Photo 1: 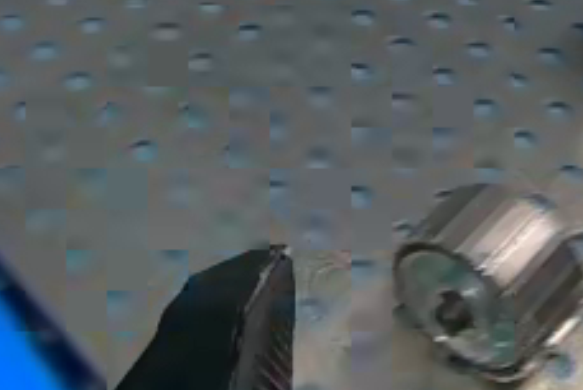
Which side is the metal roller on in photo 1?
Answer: right
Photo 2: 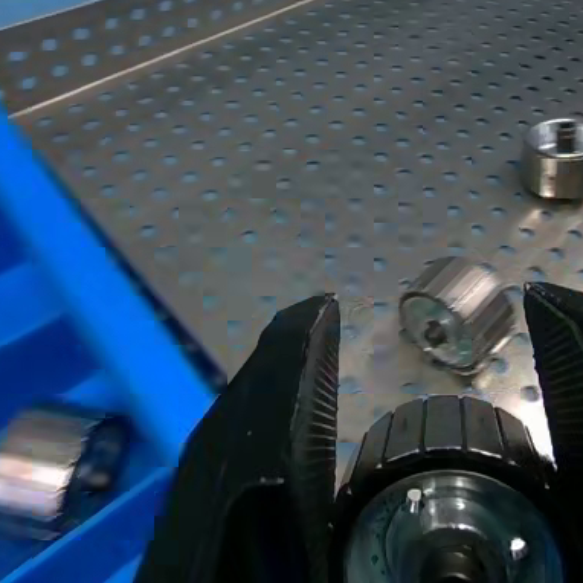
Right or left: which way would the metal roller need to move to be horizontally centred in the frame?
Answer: left
